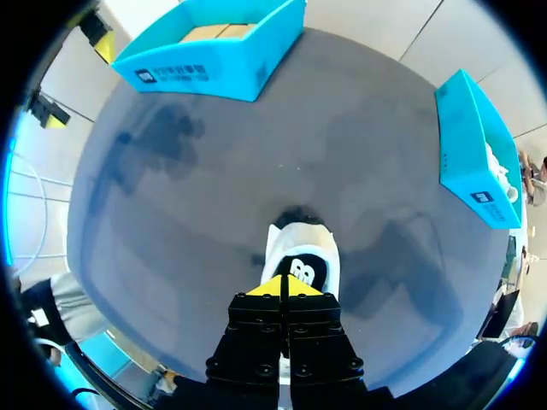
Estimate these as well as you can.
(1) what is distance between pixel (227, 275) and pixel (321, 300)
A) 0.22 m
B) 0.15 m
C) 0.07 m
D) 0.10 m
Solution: A
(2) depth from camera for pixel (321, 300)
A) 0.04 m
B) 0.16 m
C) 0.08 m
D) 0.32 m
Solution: C
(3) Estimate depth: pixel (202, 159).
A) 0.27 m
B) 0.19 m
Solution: A
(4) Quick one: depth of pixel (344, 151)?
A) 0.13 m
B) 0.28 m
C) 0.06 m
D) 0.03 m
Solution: B
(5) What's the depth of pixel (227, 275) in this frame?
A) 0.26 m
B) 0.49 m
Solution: A
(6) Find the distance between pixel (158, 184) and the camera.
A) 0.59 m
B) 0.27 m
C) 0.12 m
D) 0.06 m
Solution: B
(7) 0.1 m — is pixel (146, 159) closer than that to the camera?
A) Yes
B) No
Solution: B
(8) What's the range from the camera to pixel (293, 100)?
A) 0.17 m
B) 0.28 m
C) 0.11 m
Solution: B
